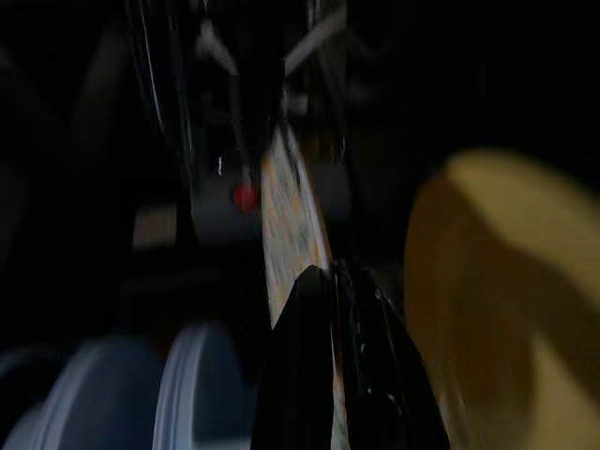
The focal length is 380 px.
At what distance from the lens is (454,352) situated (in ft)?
0.698

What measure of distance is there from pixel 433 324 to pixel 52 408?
0.775 ft

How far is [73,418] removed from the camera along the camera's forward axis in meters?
0.232

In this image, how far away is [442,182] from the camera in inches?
7.45

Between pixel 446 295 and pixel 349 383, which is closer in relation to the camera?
pixel 349 383

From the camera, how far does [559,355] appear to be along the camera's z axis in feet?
0.453

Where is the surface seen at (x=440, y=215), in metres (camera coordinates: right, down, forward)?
(0.071, -0.004, 0.201)

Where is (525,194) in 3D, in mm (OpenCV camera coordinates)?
(76, -10, 131)

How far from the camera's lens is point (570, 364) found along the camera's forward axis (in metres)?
0.133

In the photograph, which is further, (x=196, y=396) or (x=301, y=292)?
(x=196, y=396)

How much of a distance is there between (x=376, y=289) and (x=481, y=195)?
0.322 ft

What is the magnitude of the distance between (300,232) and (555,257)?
9.3 cm

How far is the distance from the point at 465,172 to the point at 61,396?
26.9 cm

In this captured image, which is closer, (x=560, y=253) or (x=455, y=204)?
(x=560, y=253)

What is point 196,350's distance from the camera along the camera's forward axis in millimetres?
314

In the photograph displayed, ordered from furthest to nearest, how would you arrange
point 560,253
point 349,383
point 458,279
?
point 458,279 > point 560,253 > point 349,383

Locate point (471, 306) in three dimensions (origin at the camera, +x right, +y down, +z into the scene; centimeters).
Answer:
(8.5, 4.3, 19.5)

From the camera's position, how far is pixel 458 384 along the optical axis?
0.210 meters

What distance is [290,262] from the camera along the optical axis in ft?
0.663

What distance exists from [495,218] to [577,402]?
7.1 centimetres

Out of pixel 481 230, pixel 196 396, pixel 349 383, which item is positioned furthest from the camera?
pixel 196 396

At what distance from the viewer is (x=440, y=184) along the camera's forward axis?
193 mm

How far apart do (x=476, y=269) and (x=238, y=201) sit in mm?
417
